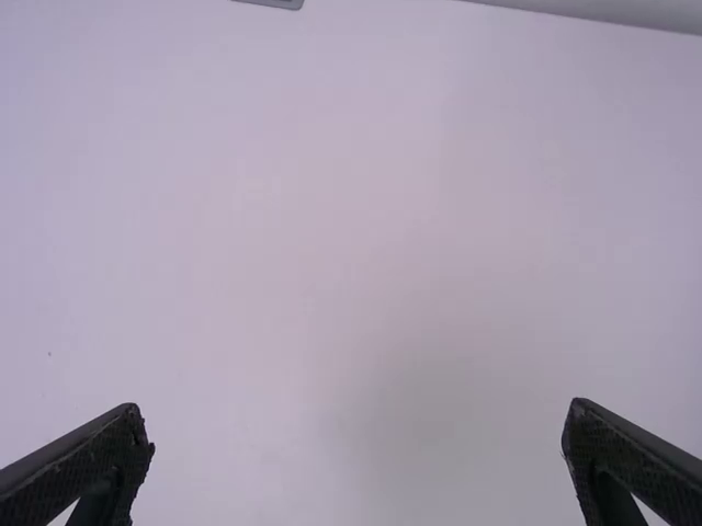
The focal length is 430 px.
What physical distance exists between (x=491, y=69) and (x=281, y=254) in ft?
0.646

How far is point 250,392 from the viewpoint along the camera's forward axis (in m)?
0.262

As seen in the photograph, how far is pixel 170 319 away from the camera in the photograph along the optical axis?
0.277 meters

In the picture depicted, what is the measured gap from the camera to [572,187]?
27.6 cm

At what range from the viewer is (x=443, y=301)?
26.5 cm

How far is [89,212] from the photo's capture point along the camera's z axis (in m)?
0.301

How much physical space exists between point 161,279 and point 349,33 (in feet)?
0.735

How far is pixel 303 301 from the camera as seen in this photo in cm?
27.3

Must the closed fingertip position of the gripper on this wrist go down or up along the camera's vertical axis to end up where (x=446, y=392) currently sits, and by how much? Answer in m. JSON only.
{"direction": "down", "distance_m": 0.038}

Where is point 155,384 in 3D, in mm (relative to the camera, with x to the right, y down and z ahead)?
(-124, 73, 268)

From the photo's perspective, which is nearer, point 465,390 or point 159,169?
point 465,390

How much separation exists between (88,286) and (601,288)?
1.084 feet

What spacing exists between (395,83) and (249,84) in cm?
10.7

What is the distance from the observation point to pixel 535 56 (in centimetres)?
30.2

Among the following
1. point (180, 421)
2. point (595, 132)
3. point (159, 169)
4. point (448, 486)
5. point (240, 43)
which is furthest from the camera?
point (240, 43)

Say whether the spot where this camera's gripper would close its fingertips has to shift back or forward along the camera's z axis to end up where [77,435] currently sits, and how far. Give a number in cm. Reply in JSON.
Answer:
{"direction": "back", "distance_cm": 1.9}

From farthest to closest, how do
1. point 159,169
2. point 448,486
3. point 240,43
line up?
point 240,43 → point 159,169 → point 448,486

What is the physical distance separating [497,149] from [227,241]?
0.190 metres

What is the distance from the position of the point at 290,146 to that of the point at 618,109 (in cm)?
22.4

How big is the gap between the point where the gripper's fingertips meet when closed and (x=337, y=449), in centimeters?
17.1

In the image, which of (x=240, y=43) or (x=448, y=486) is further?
(x=240, y=43)

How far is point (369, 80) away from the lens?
1.010 ft

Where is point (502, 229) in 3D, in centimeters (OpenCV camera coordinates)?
(9.6, -2.5, 27.3)

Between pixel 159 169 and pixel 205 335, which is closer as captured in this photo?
pixel 205 335

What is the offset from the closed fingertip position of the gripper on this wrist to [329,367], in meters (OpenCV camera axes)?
(-0.015, 0.026, 0.167)

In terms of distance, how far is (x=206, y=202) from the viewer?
0.968 ft

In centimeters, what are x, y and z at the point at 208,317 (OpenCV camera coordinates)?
(-9.2, 3.2, 27.5)
